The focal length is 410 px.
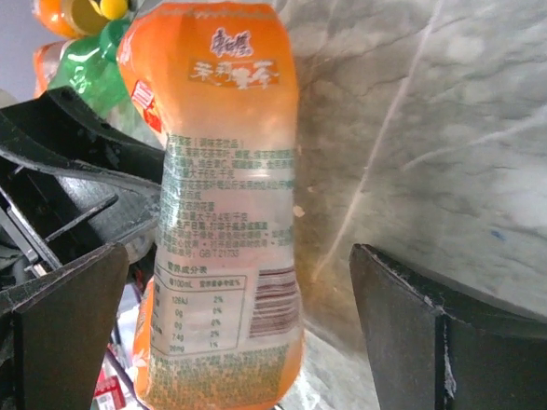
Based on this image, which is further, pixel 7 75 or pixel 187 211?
pixel 7 75

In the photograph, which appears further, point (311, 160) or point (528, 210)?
point (311, 160)

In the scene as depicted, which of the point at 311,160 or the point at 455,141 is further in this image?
the point at 311,160

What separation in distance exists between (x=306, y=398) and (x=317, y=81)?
162mm

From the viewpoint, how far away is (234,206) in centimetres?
11.2

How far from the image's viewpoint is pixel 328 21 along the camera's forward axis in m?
0.14

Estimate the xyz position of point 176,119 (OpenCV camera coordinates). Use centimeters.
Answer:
(-2.6, -2.3, 10.9)

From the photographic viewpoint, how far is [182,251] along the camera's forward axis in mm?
109

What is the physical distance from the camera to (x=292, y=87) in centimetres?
11.6

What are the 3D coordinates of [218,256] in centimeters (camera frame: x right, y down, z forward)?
(-1.5, 1.4, 11.1)

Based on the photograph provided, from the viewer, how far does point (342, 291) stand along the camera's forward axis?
17.0 cm

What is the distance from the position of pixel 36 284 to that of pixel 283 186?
70mm

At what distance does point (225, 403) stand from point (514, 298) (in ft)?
0.28

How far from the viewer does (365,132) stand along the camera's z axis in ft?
0.46

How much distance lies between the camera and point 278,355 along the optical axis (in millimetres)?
118

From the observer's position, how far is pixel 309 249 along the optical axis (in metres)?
0.18

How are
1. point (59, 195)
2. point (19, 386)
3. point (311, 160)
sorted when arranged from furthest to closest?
point (59, 195), point (311, 160), point (19, 386)

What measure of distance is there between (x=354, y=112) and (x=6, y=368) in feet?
0.40

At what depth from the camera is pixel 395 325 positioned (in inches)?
4.11

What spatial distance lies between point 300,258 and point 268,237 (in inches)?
3.16

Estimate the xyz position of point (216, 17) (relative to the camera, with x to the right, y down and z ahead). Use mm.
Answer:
(-16, -53, 113)

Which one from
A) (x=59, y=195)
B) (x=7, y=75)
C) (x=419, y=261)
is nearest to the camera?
(x=419, y=261)

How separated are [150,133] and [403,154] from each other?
28.1 cm
